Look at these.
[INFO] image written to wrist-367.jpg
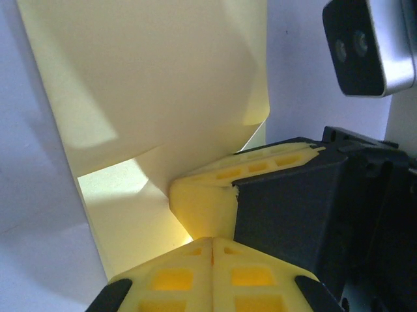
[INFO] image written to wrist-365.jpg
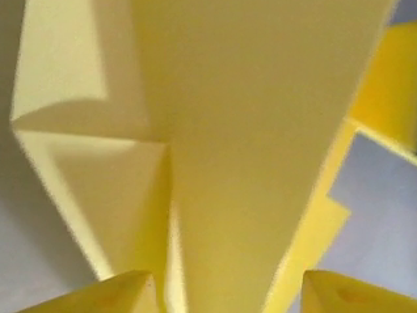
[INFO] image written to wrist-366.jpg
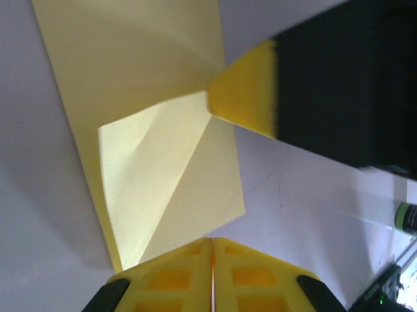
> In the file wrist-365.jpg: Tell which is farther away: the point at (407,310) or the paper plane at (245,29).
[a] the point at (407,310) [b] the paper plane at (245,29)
b
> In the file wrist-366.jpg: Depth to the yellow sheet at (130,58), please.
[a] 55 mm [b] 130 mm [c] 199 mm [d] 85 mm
b
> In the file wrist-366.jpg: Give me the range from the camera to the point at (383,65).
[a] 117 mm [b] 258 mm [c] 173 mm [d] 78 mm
d
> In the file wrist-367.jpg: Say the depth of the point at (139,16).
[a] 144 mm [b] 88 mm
b
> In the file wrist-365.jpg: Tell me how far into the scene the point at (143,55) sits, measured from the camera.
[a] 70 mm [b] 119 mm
b
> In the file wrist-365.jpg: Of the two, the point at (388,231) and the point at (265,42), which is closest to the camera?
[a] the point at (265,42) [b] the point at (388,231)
a
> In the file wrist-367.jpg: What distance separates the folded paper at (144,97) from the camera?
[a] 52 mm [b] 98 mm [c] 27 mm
b
